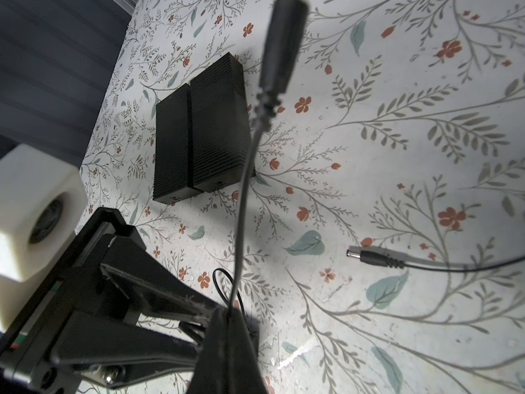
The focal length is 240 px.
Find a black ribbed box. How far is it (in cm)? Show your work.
Pixel: (217, 87)
Opposite edges: (219, 59), (221, 187)
Size in pixels = sqrt((221 - 219)^2 + (187 - 59)^2) = 128 px
Real size ≈ 14.5 cm
Distance from the camera = focal length * real size / size in pixels = 240 * 14.5 / 128 = 27.2 cm
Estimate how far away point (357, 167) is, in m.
0.19
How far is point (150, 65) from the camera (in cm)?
45.6
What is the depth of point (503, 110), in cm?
14.9
